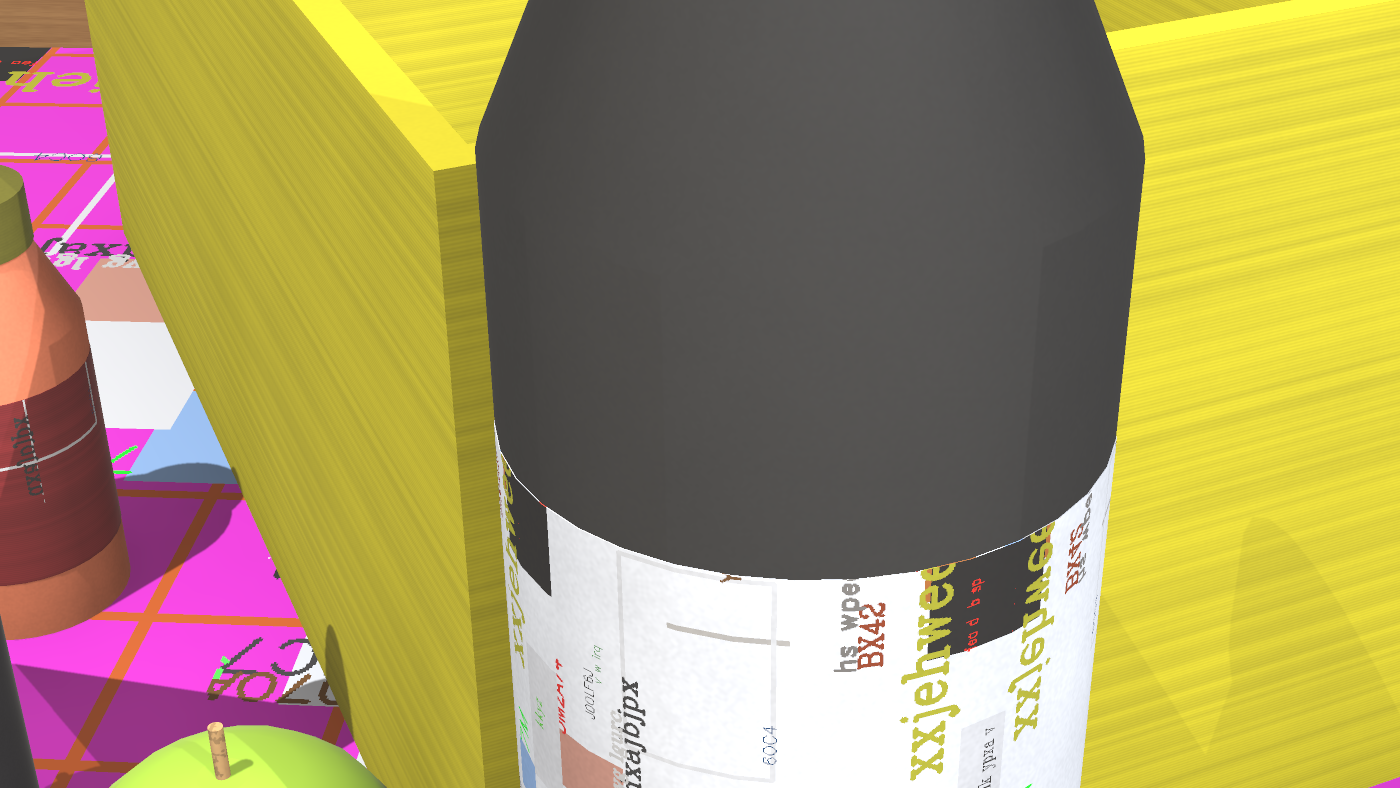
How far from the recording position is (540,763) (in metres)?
0.254

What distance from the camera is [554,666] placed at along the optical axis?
0.240 metres

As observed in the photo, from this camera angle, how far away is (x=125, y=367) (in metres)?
0.571

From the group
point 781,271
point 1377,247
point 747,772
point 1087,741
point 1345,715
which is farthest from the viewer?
point 1345,715

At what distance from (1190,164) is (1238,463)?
62mm

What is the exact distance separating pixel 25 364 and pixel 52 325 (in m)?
0.011

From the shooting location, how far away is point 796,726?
0.226m

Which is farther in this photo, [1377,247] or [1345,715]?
[1345,715]

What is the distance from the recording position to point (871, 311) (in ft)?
0.657

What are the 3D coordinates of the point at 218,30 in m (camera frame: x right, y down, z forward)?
(-0.095, -0.071, 0.396)

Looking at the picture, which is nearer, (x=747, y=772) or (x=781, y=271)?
(x=781, y=271)

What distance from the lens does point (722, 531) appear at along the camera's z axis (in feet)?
0.704

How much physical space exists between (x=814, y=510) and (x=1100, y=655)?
0.162 meters

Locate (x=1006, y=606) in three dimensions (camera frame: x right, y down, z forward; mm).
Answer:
(34, 24, 226)

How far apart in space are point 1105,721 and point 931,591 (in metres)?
0.161

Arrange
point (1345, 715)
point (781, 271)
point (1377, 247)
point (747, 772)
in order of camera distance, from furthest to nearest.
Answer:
point (1345, 715)
point (1377, 247)
point (747, 772)
point (781, 271)

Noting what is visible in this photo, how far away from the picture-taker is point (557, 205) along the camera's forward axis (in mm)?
208

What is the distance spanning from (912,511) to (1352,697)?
0.215 meters

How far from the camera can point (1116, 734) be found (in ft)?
1.215

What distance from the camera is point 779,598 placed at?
217 mm

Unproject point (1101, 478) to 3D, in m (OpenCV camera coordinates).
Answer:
(0.047, 0.010, 0.234)

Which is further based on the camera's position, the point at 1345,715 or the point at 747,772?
the point at 1345,715

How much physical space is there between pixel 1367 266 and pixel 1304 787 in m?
0.117
